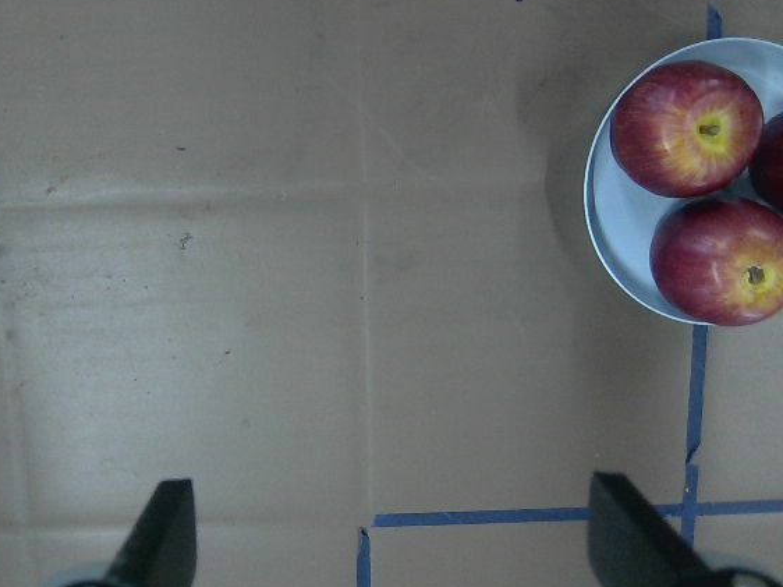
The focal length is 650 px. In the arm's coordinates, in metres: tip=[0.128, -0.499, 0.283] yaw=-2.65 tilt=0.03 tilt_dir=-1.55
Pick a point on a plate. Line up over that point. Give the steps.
Plate: pixel (623, 212)
Going straight down, the gripper lands at: (356, 312)
Error right in the image: about 0.173 m
Error up in the image: about 0.063 m
Image right, in the arm's axes = (cos(yaw), sin(yaw)) = (cos(-2.65), sin(-2.65)) = (-0.882, -0.472)
Image up, in the arm's axes = (-sin(yaw), cos(yaw)) = (0.472, -0.882)
Move = error right * image right + error up * image up = 0.173 * (-0.882, -0.472) + 0.063 * (0.472, -0.882) = (-0.123, -0.137) m
New position = tip + move = (0.128, -0.499) + (-0.123, -0.137) = (0.005, -0.636) m
Distance to move = sqrt((-0.123)^2 + (-0.137)^2) = 0.184 m
Already lined up (within 0.02 m)? 0.184 >= 0.02, so no
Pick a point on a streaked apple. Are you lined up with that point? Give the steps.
Streaked apple: pixel (686, 128)
Going straight down, the gripper lands at: (356, 312)
Error right in the image: about 0.180 m
Error up in the image: about 0.108 m
Image right, in the arm's axes = (cos(yaw), sin(yaw)) = (cos(-2.65), sin(-2.65)) = (-0.882, -0.472)
Image up, in the arm's axes = (-sin(yaw), cos(yaw)) = (0.472, -0.882)
Move = error right * image right + error up * image up = 0.180 * (-0.882, -0.472) + 0.108 * (0.472, -0.882) = (-0.108, -0.180) m
New position = tip + move = (0.128, -0.499) + (-0.108, -0.180) = (0.020, -0.679) m
Distance to move = sqrt((-0.108)^2 + (-0.180)^2) = 0.210 m
Lined up (within 0.02 m)? 0.210 >= 0.02, so no
